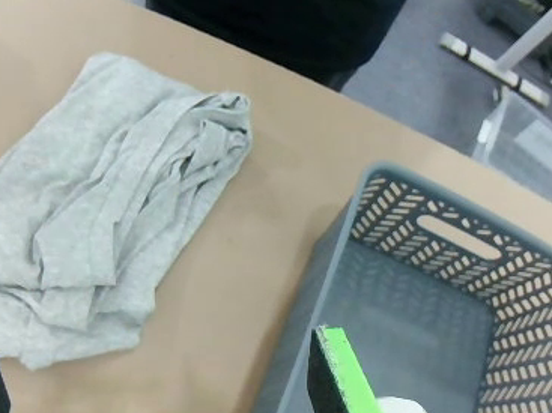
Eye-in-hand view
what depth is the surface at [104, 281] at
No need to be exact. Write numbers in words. Forty centimetres.
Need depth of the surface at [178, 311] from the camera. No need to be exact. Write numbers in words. Forty-five centimetres.
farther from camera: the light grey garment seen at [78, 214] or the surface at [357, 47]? The surface at [357, 47].
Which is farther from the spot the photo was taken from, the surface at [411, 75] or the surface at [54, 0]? The surface at [411, 75].
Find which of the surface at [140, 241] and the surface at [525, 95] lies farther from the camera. The surface at [525, 95].
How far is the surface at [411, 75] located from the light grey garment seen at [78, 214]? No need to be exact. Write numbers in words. One hundred sixty-three centimetres.
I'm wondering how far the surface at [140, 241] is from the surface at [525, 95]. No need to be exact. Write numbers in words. One hundred ninety-two centimetres.
